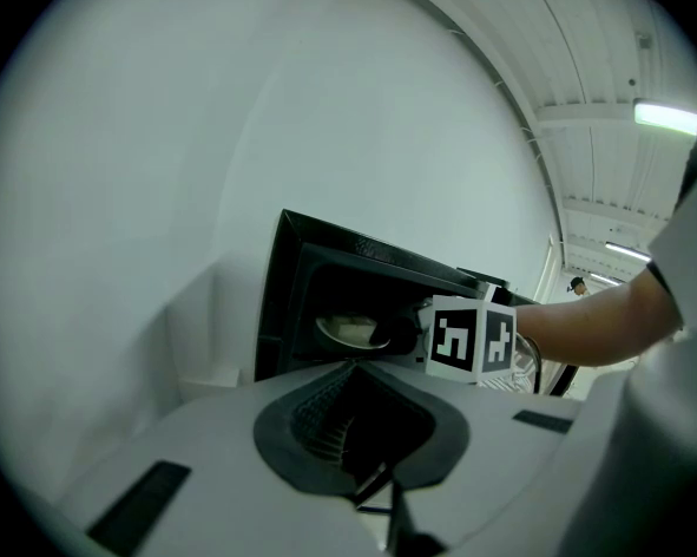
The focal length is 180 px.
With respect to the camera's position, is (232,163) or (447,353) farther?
(232,163)

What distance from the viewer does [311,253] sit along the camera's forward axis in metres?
0.14

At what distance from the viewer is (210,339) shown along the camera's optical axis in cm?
54.4

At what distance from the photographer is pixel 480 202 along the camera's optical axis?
900 millimetres

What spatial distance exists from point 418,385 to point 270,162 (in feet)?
2.06

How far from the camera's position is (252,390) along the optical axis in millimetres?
69

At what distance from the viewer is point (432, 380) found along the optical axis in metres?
0.08

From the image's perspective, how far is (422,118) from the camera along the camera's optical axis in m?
0.61

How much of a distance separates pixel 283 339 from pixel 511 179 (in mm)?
1827

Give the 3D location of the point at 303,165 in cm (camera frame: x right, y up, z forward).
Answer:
(-14.8, 36.4, 51.1)

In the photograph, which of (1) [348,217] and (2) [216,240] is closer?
(2) [216,240]

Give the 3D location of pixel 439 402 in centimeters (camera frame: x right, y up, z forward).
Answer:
(3.6, -5.1, 5.8)

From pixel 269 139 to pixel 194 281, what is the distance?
1.621 ft

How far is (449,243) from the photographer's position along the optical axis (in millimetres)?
873

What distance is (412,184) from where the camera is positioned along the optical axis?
2.250 ft

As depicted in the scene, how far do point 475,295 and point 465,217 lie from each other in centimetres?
83.9

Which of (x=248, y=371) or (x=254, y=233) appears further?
(x=248, y=371)
